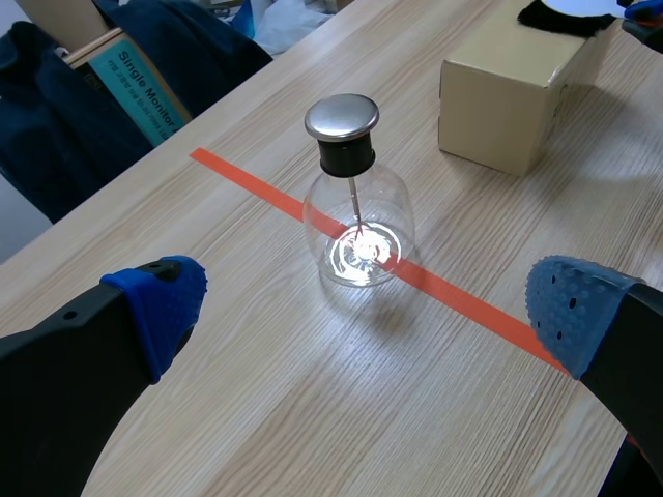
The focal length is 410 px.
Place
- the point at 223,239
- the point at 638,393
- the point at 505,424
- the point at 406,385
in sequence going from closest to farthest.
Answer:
the point at 638,393, the point at 505,424, the point at 406,385, the point at 223,239

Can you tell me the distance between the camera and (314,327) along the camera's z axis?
351 mm

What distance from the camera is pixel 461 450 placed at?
276 mm

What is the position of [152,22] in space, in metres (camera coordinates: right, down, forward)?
(-0.252, -0.326, 0.558)

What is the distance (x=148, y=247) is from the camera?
0.446 m

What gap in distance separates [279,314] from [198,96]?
0.418 metres

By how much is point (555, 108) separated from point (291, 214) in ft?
0.894

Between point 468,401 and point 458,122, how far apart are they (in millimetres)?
265

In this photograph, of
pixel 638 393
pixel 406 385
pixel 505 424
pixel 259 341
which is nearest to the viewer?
pixel 638 393

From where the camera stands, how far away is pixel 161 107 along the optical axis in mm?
610

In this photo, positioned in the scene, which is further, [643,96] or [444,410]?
[643,96]

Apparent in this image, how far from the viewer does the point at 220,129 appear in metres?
0.553

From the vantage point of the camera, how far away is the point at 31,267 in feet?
1.530

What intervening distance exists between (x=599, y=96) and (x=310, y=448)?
473 mm

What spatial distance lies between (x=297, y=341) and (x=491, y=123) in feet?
0.878

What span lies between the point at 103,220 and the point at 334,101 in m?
0.360

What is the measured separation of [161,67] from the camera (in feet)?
1.879

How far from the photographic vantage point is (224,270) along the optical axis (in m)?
0.406

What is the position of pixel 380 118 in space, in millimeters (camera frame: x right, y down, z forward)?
(57, -171, 501)

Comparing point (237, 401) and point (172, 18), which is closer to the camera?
point (237, 401)

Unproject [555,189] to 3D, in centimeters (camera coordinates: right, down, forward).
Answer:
(21.2, -6.5, 38.8)

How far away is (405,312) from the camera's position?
34.4 cm

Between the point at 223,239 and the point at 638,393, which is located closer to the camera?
the point at 638,393
